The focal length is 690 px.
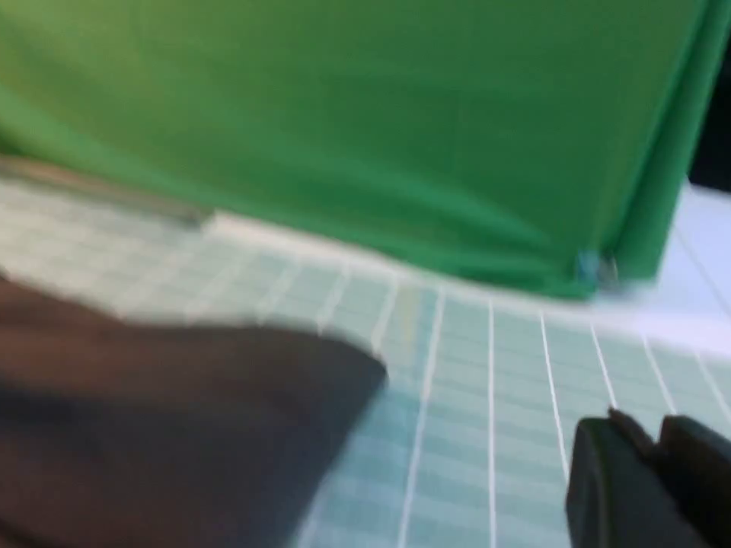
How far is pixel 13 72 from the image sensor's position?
0.75 m

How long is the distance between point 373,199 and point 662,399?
0.33m

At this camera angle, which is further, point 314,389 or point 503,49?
point 503,49

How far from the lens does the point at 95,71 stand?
724mm

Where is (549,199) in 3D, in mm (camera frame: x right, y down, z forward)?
(176, -72, 659)

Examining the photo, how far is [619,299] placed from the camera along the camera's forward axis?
0.68 m

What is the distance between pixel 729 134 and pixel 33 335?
2.05 meters

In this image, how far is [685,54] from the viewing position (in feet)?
1.96

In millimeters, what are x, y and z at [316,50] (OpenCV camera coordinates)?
(-46, -211, 658)

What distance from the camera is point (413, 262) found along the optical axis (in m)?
0.68

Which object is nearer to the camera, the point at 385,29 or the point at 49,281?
the point at 49,281

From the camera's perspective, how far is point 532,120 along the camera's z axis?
2.079 feet

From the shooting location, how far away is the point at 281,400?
393mm

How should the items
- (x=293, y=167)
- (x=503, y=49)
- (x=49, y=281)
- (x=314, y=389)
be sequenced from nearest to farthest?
(x=314, y=389), (x=49, y=281), (x=503, y=49), (x=293, y=167)

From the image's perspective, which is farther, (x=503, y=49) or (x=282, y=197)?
(x=282, y=197)

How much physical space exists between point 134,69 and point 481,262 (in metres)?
0.40

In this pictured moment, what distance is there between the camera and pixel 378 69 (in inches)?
25.59

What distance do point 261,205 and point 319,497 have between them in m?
0.41

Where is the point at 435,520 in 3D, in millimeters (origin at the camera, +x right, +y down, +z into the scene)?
(37, 131, 363)

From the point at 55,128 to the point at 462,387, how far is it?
0.54m

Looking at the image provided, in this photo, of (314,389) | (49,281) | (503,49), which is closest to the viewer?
(314,389)

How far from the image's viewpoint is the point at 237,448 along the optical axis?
0.35 meters

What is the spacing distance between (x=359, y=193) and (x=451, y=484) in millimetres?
371
